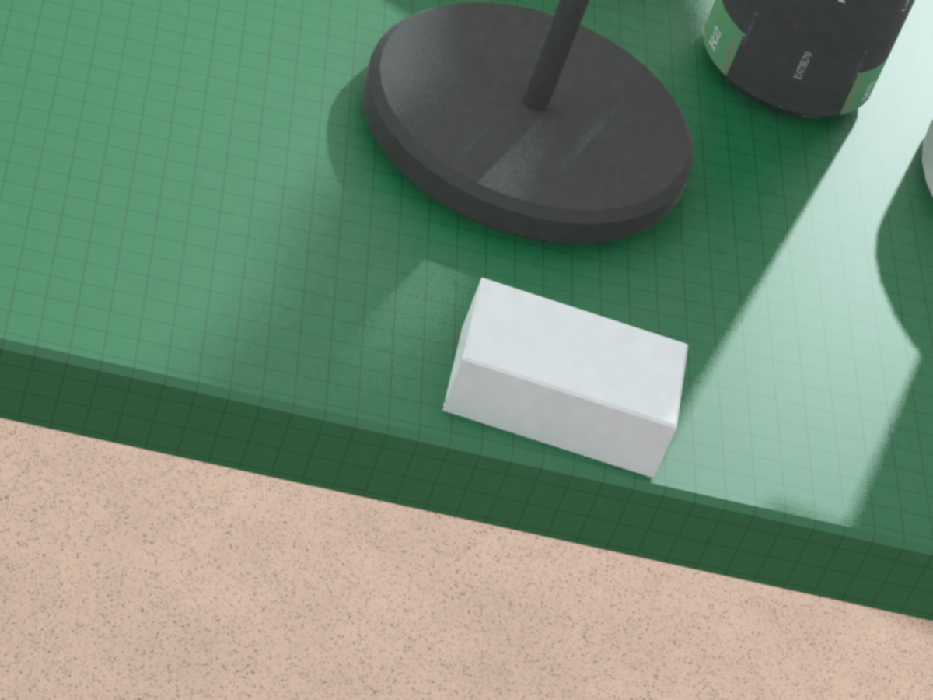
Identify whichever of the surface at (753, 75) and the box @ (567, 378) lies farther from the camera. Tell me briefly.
The surface at (753, 75) is deeper.
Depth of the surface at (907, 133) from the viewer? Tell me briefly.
Depth: 102.1 centimetres.
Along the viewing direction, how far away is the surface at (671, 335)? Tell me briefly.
Close to 90.4 centimetres.
